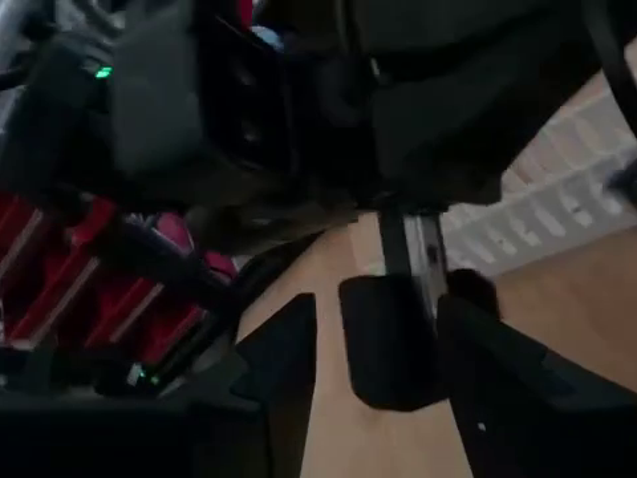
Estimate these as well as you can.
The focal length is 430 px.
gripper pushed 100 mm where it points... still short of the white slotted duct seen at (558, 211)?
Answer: yes
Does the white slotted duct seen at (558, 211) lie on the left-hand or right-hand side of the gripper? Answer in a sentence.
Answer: In the photo, the white slotted duct seen at (558, 211) is found to the right of the gripper.
